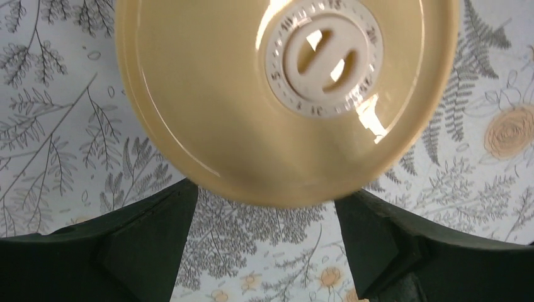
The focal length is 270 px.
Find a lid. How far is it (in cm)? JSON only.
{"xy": [284, 89], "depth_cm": 9.6}
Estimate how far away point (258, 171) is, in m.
0.103
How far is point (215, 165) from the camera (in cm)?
10.1
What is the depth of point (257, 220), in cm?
19.9
